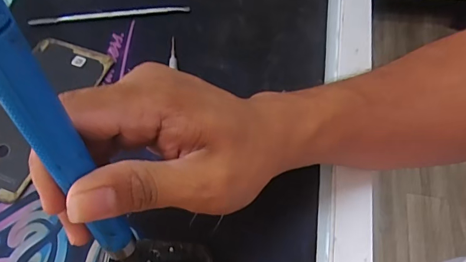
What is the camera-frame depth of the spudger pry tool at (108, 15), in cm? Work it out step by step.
Opposite edges: (27, 22), (190, 7)
True span across the line of sight: about 15.0 cm
Span in the image = sqrt((190 - 27)^2 + (22 - 7)^2) = 164 px
Focal length: about 410 px
Depth = focal length * true span / span in the image = 410 * 15.0 / 164 = 37.5 cm
